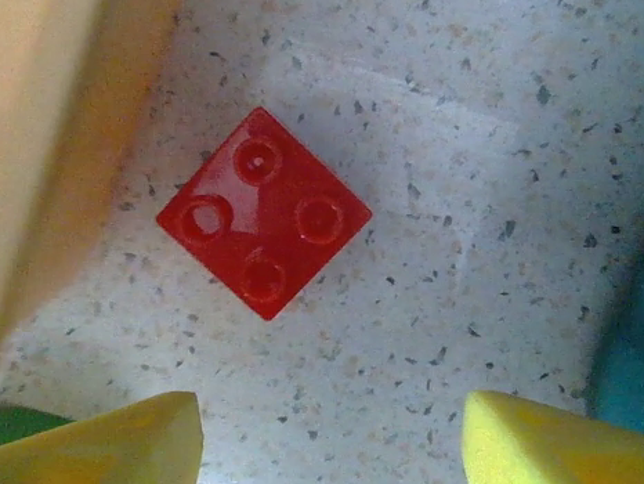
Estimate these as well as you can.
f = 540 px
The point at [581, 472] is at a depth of 0.070 m.
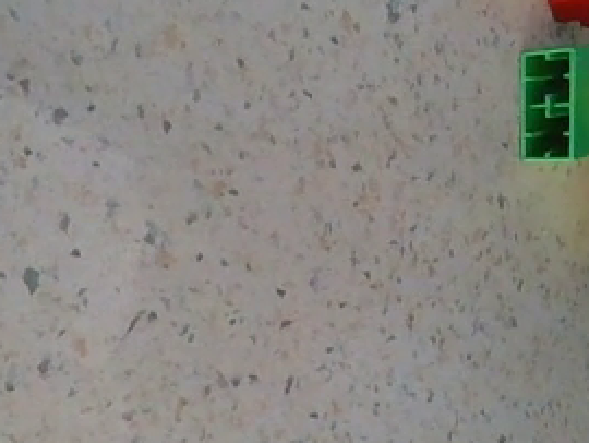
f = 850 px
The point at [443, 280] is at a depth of 0.238 m.
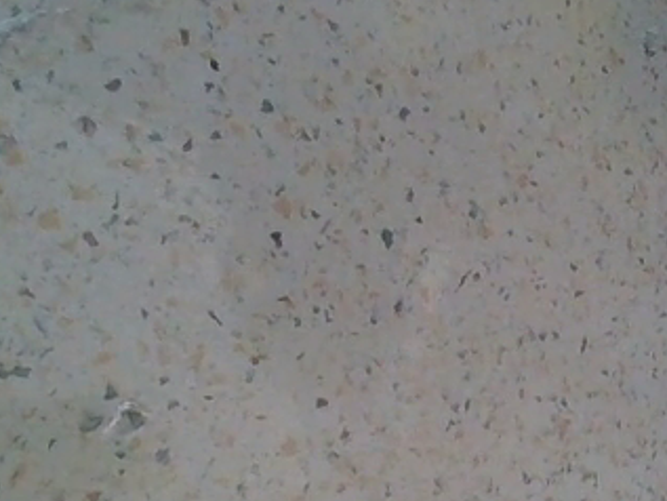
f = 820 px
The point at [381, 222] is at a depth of 0.186 m.
